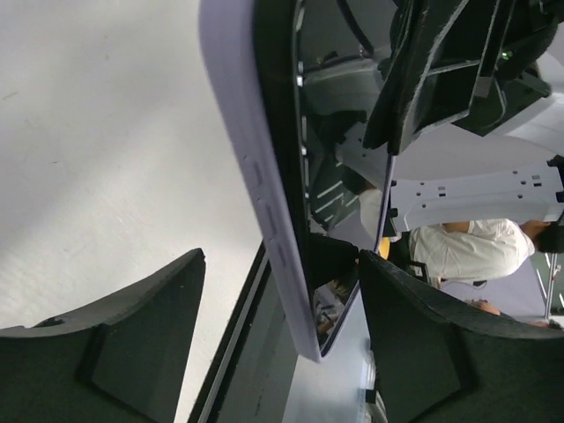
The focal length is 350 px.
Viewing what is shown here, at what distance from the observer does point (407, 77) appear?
0.389 ft

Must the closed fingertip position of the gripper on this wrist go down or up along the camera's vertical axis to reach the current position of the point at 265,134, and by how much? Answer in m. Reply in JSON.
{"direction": "up", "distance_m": 0.034}

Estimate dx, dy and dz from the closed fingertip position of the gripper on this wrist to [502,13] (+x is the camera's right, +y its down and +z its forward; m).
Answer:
(0.103, -0.111, 0.009)

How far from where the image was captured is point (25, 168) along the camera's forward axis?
20.1 centimetres

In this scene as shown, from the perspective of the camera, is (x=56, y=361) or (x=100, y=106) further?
(x=100, y=106)

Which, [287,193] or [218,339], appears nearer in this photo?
[287,193]

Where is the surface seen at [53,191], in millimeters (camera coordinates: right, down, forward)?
(-144, -16, 215)

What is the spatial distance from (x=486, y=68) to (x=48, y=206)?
0.260 metres

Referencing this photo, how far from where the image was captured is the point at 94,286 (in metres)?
0.234

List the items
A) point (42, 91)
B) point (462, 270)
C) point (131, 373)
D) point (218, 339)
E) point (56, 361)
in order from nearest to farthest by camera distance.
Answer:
point (56, 361)
point (131, 373)
point (42, 91)
point (218, 339)
point (462, 270)

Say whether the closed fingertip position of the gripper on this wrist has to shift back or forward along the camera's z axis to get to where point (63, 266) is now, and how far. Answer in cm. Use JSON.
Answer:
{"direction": "forward", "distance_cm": 6.6}

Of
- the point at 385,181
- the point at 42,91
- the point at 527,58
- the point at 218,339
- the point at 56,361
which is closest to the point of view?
the point at 56,361

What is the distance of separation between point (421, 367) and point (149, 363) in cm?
7.0

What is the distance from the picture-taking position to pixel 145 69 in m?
0.292

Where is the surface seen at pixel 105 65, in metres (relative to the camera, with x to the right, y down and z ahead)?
(-0.134, -0.114, 0.257)

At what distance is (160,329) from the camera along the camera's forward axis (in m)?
0.100

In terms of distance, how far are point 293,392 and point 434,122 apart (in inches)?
17.14

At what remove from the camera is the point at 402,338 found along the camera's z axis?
0.096m

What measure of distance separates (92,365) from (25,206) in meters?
0.179

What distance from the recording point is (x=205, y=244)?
344 mm

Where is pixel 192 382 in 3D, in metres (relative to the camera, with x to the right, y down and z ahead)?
(-0.082, 0.149, 0.309)

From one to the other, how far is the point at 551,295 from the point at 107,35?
14.901 feet

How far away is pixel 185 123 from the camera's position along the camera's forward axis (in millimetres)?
333

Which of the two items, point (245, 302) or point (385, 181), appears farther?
point (245, 302)

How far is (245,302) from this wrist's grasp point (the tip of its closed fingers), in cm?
26.5

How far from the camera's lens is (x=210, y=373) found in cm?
33.1

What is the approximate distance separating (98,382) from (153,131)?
26.1cm
